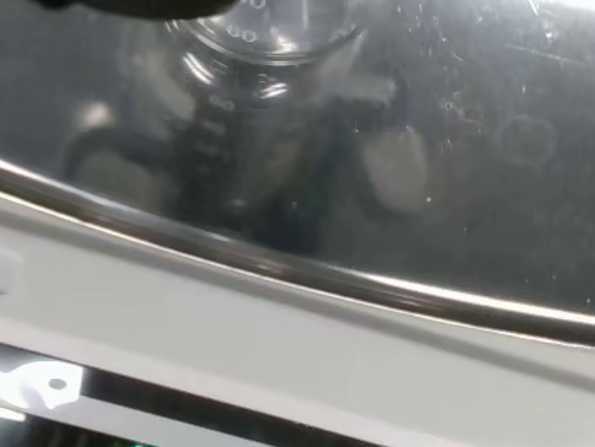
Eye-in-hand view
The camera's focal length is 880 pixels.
I'm wondering how far the point located at x=546, y=142 is from pixel x=203, y=135. (Unit: meters) Answer: Approx. 0.071 m
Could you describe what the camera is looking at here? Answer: A dark, glossy, reflective surface with a curved shiny metal rim fills the upper part of the view, with blurry reflections and small specks on it. Below the rim is a plain pale band, and the bottom left corner shows a darker strip with a bright white patch.
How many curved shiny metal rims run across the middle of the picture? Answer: Just one.
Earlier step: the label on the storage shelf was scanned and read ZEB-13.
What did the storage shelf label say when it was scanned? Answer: It read ZEB-13.
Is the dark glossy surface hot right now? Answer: I can't tell from a photo.
